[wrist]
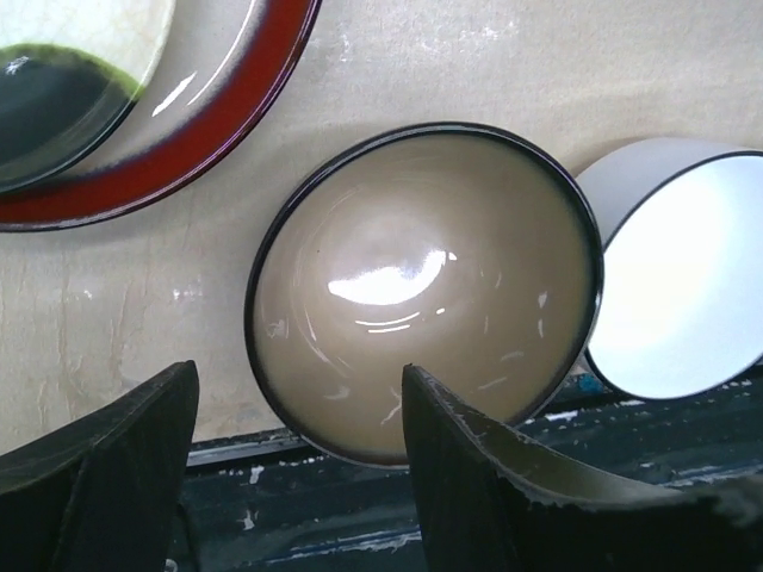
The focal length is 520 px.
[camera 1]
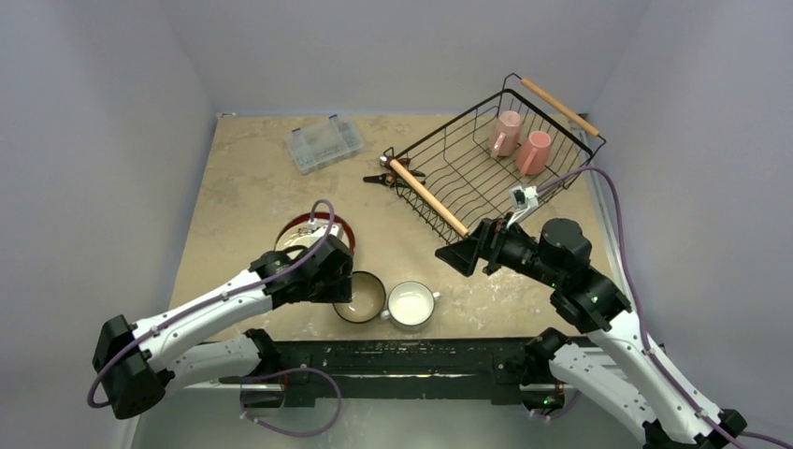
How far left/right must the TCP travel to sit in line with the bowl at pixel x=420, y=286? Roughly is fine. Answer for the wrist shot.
52 mm right
